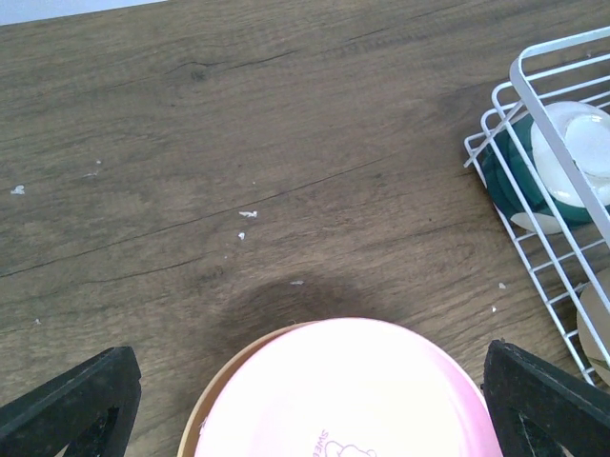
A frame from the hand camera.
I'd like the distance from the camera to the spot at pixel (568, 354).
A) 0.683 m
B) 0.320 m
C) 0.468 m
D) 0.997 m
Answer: B) 0.320 m
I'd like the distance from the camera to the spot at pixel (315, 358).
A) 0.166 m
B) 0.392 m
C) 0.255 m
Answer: C) 0.255 m
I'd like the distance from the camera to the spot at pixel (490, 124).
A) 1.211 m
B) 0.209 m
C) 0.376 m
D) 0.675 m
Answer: C) 0.376 m
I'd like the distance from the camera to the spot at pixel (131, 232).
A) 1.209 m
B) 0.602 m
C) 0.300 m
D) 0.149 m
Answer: C) 0.300 m
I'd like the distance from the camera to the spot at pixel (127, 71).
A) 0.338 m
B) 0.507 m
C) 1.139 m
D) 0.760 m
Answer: A) 0.338 m
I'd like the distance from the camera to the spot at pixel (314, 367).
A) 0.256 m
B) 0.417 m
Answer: A) 0.256 m
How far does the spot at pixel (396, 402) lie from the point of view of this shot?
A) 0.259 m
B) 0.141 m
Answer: A) 0.259 m
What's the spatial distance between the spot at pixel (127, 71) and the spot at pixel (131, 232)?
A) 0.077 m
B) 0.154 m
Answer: B) 0.154 m
